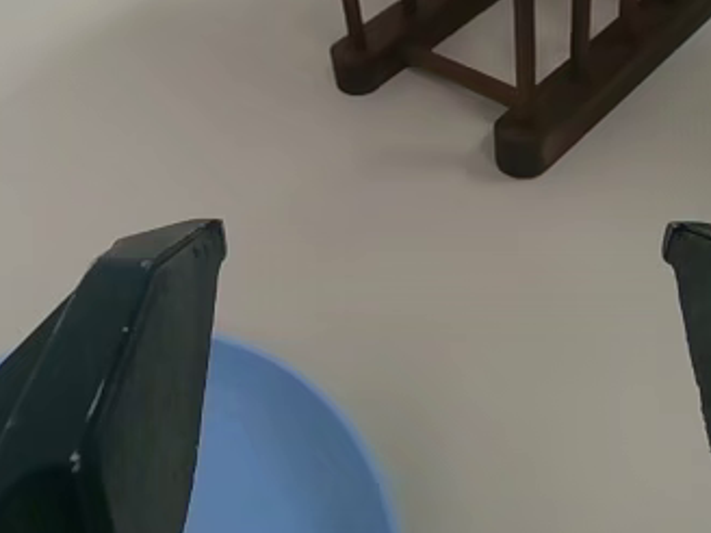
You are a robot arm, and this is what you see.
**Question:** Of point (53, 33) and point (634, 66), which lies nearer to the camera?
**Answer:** That would be point (634, 66).

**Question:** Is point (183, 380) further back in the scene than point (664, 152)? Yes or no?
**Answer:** No

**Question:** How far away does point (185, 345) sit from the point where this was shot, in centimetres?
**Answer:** I'd say 8.6 cm.

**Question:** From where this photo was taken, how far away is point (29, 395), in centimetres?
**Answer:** Depth: 6.6 cm.

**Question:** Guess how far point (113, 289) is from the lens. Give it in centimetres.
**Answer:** Maybe 7.6 cm.

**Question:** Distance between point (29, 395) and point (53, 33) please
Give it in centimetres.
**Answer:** About 44.9 cm apart.

